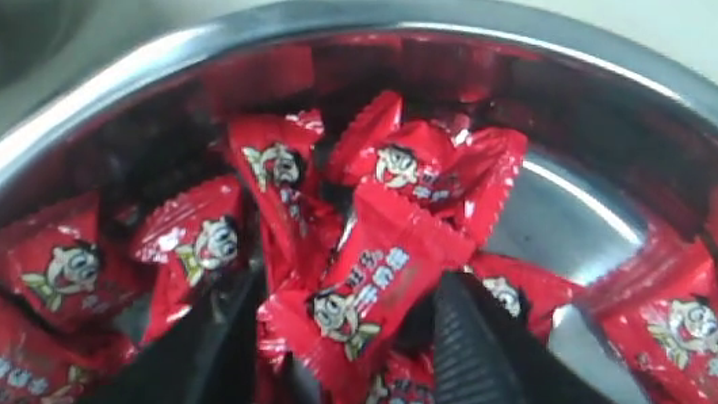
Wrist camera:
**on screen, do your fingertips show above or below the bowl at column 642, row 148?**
Below

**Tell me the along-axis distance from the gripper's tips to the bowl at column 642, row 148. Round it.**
3 cm

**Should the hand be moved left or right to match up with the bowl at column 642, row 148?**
Right

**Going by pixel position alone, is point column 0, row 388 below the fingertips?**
Yes

